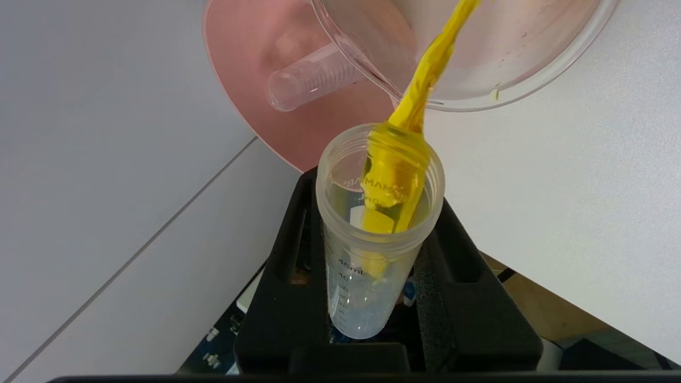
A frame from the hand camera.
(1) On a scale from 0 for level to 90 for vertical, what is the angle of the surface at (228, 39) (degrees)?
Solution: Around 72°
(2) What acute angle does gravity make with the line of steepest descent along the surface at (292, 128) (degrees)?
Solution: Around 17°
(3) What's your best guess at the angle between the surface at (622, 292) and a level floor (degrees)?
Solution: Around 0°
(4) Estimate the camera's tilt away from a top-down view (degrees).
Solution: Around 65°
